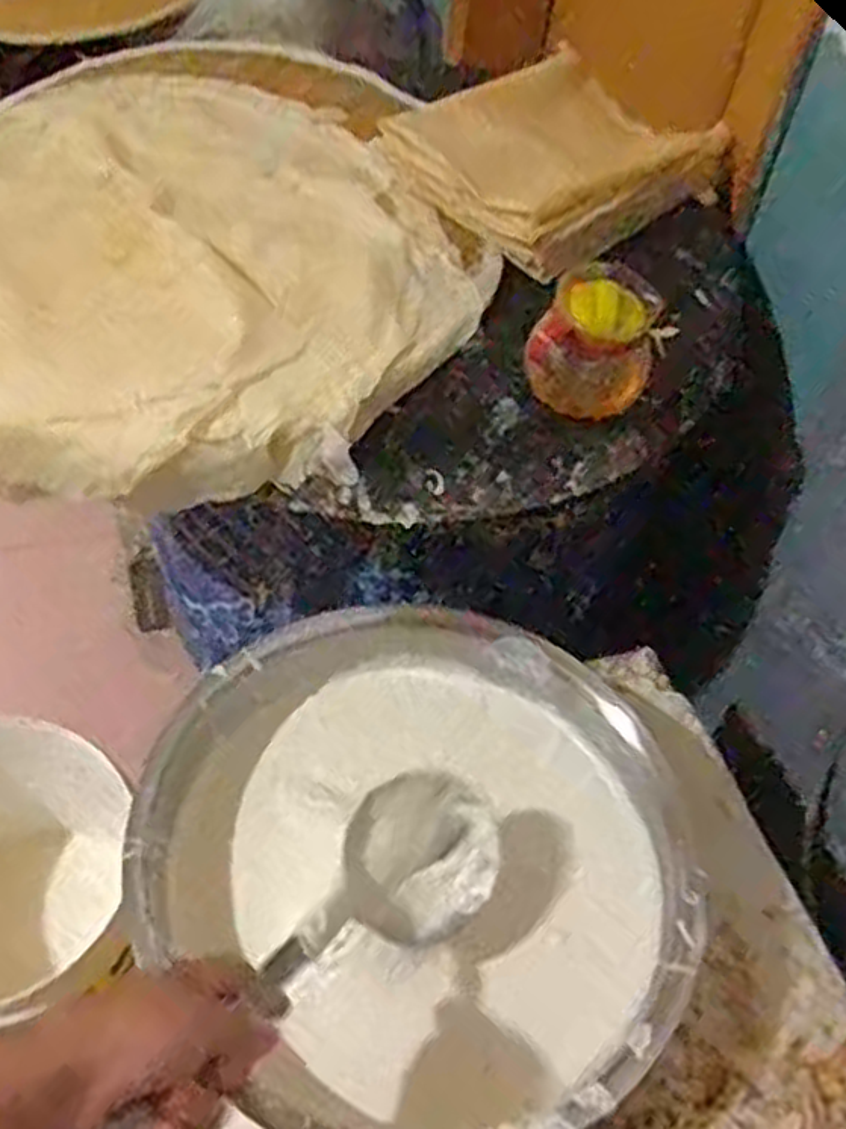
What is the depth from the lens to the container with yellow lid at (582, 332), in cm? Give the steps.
Edge pixels: (594, 263), (594, 421)
True size across the view ≈ 12.2 cm
Size in pixels = 421 - 263 = 158 px
Focal length ≈ 1040 px
Distance = focal length × true size / size in pixels = 1040 × 12.2 / 158 = 80.3 cm
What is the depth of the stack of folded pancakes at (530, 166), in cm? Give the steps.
Edge pixels: (376, 144), (728, 132)
True size across the view ≈ 33.3 cm
Size in pixels = √((728 - 376)² + (144 - 132)²) = 352 px
Distance = focal length × true size / size in pixels = 1040 × 33.3 / 352 = 98.4 cm
